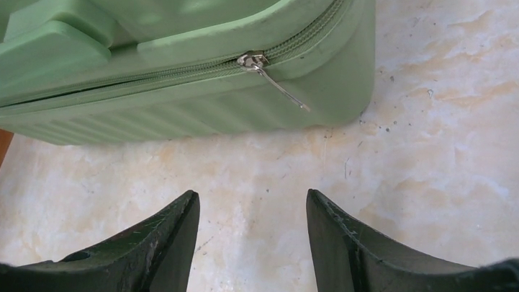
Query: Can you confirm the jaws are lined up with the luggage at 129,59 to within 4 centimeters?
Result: no
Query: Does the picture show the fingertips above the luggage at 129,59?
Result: no
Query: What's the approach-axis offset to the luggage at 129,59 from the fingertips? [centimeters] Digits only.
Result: 5.2
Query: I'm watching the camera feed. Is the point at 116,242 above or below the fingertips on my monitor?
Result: below
